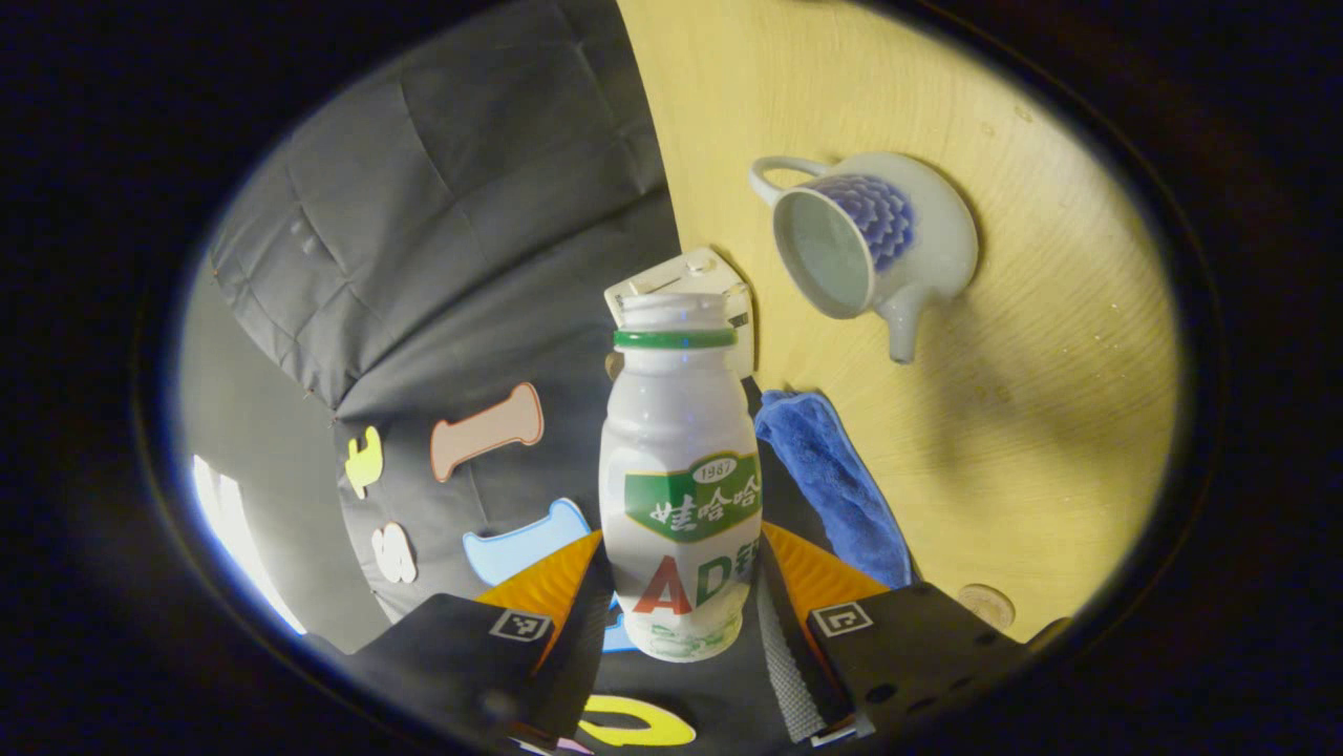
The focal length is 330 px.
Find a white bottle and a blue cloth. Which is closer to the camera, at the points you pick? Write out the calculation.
White bottle: at (678, 484), depth ≈ 8.6 cm
Blue cloth: at (800, 426), depth ≈ 39.0 cm
Comparison: 8.6 < 39.0
Answer: white bottle
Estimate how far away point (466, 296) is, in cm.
66.5
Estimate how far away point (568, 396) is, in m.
0.602
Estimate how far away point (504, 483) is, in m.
0.552
